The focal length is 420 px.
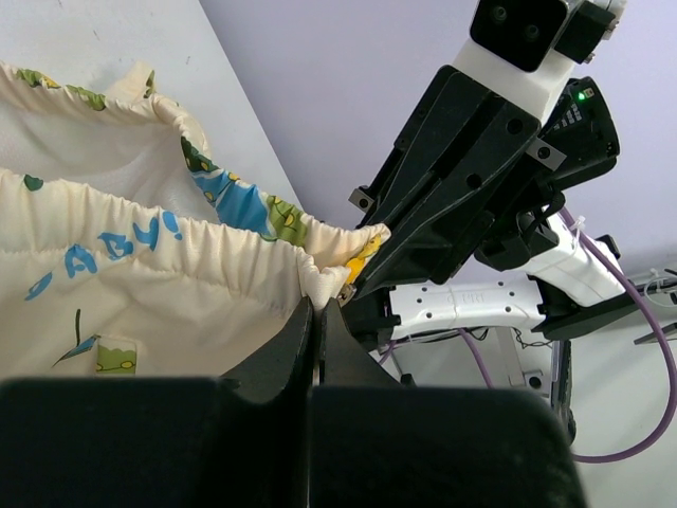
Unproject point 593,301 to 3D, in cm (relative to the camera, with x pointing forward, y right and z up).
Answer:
(47.3, 29.6, -5.1)

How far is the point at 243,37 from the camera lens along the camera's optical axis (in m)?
0.657

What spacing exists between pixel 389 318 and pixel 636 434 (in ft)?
2.862

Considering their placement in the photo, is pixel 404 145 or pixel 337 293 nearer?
pixel 337 293

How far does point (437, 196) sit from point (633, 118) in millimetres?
580

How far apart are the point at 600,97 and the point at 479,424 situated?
30.6 centimetres

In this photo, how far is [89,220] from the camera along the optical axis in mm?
174

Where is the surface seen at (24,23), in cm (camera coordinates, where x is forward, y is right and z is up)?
(33.3, -25.3, 18.9)

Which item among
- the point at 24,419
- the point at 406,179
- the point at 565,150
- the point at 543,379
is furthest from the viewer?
the point at 543,379

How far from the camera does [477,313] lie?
0.505m

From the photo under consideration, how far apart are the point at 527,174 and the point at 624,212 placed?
586 mm

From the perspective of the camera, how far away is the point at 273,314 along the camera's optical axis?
175 mm

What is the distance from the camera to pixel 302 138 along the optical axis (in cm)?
72.8

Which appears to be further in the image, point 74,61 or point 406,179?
point 74,61

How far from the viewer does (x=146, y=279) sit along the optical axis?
181 millimetres

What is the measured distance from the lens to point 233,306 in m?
0.180

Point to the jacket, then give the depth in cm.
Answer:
(128, 275), 18.1 cm

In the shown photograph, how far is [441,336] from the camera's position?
0.921m
